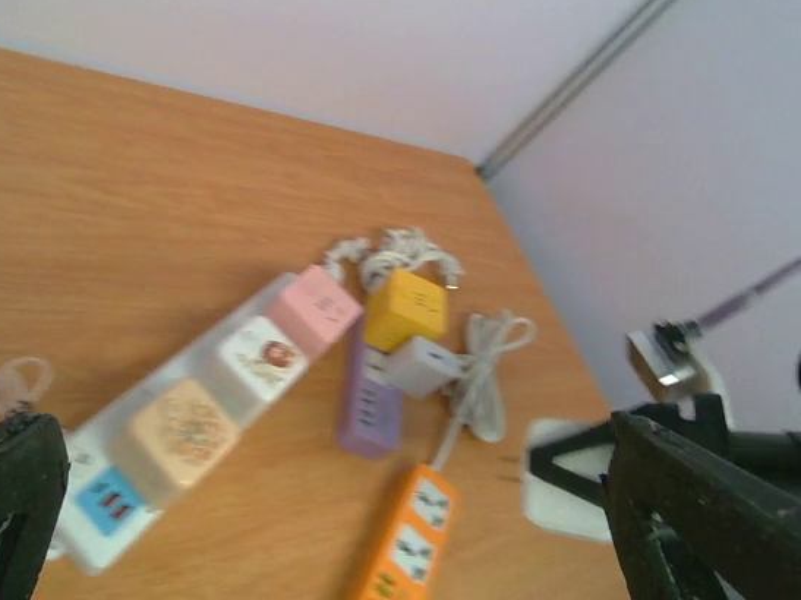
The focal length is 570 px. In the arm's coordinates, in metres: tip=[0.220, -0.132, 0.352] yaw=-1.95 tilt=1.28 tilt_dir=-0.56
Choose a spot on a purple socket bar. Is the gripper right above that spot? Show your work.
Purple socket bar: pixel (369, 425)
Going straight down, the gripper lands: below the picture
Offset right in the picture ≈ 0.228 m
Offset up in the picture ≈ 0.203 m
Picture right, in the arm's axes = (cos(yaw), sin(yaw)) = (cos(-1.95), sin(-1.95)) = (-0.370, -0.929)
Picture up, in the arm's axes = (-sin(yaw), cos(yaw)) = (0.929, -0.370)
Move = offset right * picture right + offset up * picture up = 0.228 * (-0.370, -0.929) + 0.203 * (0.929, -0.370) = (0.104, -0.287) m
New position = tip + move = (0.220, -0.132) + (0.104, -0.287) = (0.324, -0.419) m
Length of the move = sqrt(0.104^2 + (-0.287)^2) = 0.305 m
Lined up (within 0.02 m)? 0.305 >= 0.02, so no
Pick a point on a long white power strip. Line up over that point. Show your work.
Long white power strip: pixel (95, 533)
Going straight down, the gripper lands: below the picture
Offset right in the picture ≈ 0.024 m
Offset up in the picture ≈ 0.074 m
Picture right, in the arm's axes = (cos(yaw), sin(yaw)) = (cos(-1.95), sin(-1.95)) = (-0.370, -0.929)
Picture up, in the arm's axes = (-sin(yaw), cos(yaw)) = (0.929, -0.370)
Move = offset right * picture right + offset up * picture up = 0.024 * (-0.370, -0.929) + 0.074 * (0.929, -0.370) = (0.060, -0.050) m
New position = tip + move = (0.220, -0.132) + (0.060, -0.050) = (0.280, -0.182) m
Length of the move = sqrt(0.060^2 + (-0.050)^2) = 0.078 m
Lined up before the move (within 0.02 m)? 0.078 >= 0.02, so no
